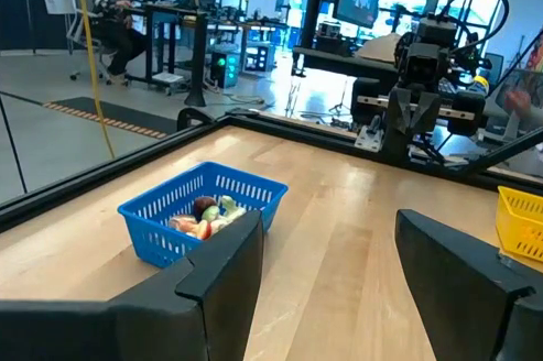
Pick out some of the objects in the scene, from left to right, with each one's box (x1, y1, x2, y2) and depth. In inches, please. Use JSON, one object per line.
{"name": "black floor mat", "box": [44, 97, 176, 139], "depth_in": 122.2}
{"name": "blue plastic basket", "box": [118, 162, 287, 267], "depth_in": 13.8}
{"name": "black standing desk", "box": [127, 3, 207, 107], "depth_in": 144.0}
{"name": "toy vegetable", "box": [169, 215, 197, 234], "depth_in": 14.4}
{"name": "toy vegetable", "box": [194, 196, 217, 219], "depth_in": 16.4}
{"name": "toy vegetable", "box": [202, 206, 220, 222], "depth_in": 15.6}
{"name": "black computer tower", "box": [210, 52, 240, 88], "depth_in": 172.4}

